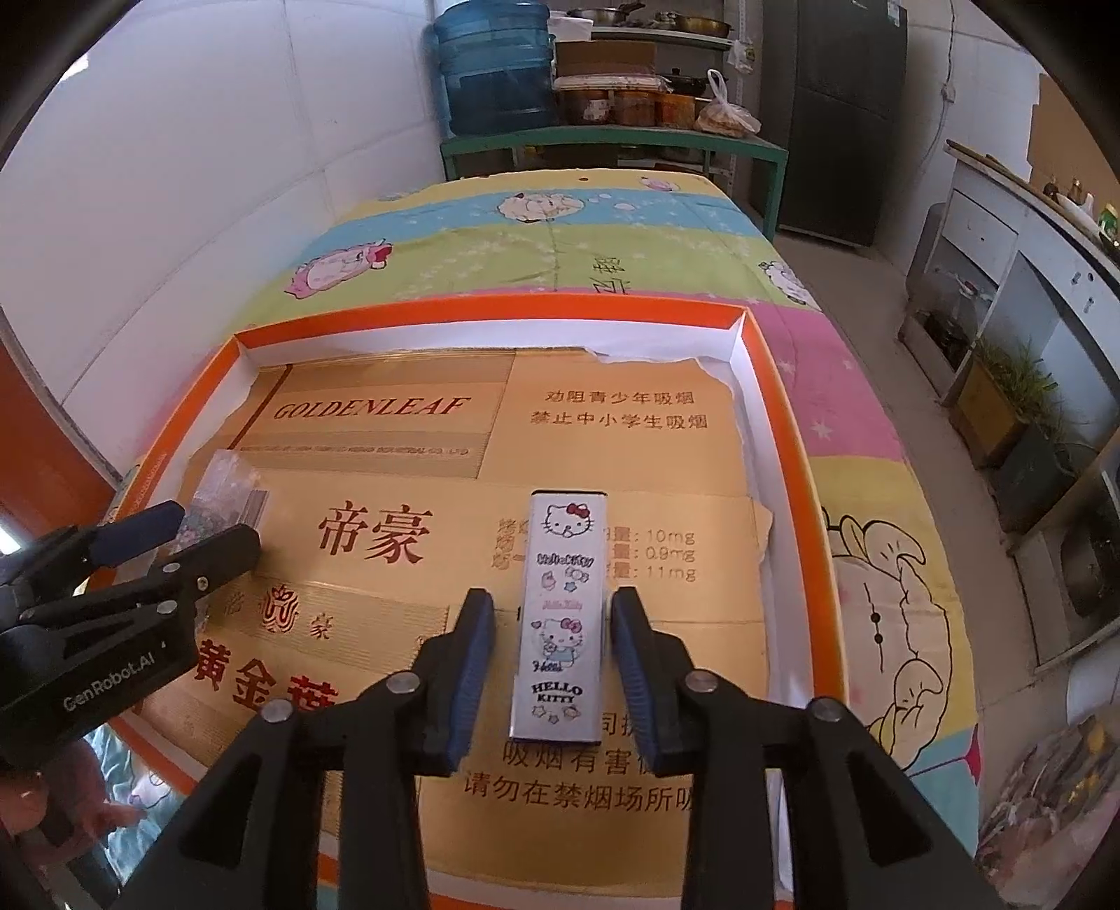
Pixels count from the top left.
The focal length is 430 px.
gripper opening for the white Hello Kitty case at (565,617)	24 millimeters
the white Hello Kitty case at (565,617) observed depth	118 millimeters
